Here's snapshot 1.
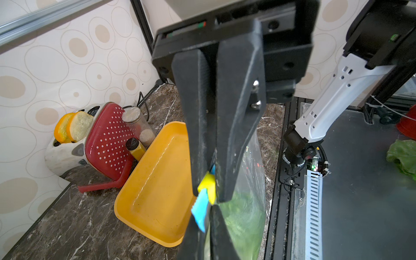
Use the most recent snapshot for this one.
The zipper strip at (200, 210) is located 0.03 metres from the end effector's fingertips.
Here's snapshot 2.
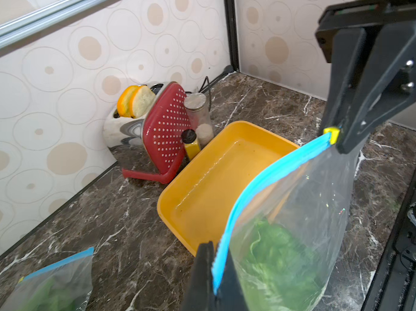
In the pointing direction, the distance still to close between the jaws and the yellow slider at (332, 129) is 0.07 metres.
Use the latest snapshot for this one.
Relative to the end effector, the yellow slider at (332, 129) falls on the right.
